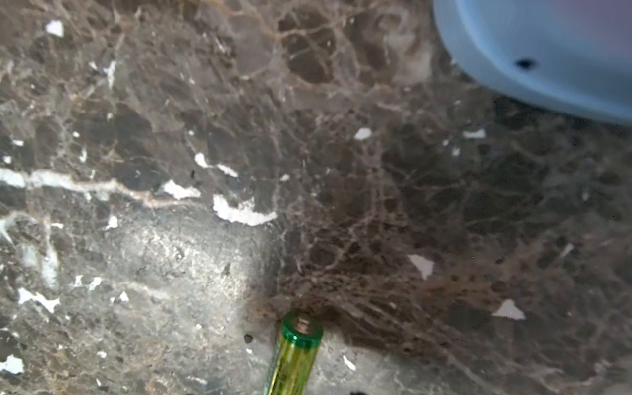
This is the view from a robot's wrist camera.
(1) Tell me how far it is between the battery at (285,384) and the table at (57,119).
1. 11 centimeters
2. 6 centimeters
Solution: 1. 11 centimeters
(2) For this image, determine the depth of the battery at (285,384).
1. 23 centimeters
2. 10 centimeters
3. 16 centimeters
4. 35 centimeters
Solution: 2. 10 centimeters
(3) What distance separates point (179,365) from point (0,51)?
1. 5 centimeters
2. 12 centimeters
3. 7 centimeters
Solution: 2. 12 centimeters
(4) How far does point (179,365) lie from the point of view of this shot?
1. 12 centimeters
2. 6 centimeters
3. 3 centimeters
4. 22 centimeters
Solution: 1. 12 centimeters
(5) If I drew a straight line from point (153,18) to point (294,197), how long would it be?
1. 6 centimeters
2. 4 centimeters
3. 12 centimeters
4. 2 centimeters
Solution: 1. 6 centimeters
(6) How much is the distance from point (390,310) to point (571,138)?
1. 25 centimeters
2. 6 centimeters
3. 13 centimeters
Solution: 2. 6 centimeters
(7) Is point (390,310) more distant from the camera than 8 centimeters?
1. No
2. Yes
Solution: 2. Yes
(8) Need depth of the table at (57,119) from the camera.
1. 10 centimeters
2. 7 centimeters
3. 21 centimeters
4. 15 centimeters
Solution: 1. 10 centimeters
